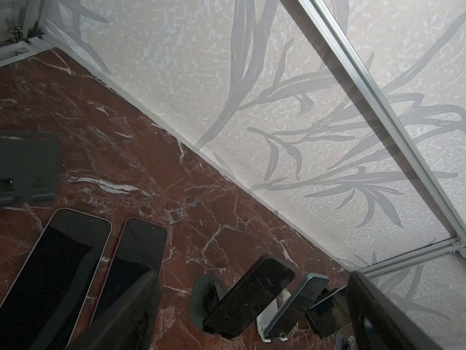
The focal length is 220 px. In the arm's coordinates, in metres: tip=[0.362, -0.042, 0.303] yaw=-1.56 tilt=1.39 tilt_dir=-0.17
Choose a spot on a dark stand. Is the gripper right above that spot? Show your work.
Dark stand: at (11, 170)
Where the gripper would land: below the image
Offset right in the image ≈ -0.138 m
Offset up in the image ≈ 0.144 m
Image right, in the arm's axes = (cos(yaw), sin(yaw)) = (cos(-1.56), sin(-1.56)) = (0.011, -1.000)
Image up, in the arm's axes = (-sin(yaw), cos(yaw)) = (1.000, 0.011)
Move = offset right * image right + offset up * image up = -0.138 * (0.011, -1.000) + 0.144 * (1.000, 0.011) = (0.142, 0.140) m
Goal = tip + move = (0.362, -0.042) + (0.142, 0.140) = (0.504, 0.098) m
Length of the move = sqrt(0.142^2 + 0.140^2) = 0.199 m
Lined up (within 0.02 m)? 0.199 >= 0.02, so no
